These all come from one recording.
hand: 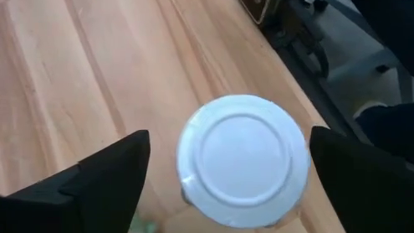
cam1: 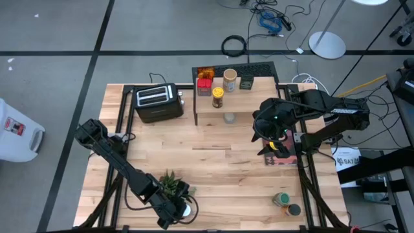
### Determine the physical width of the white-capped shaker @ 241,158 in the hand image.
0.044 m

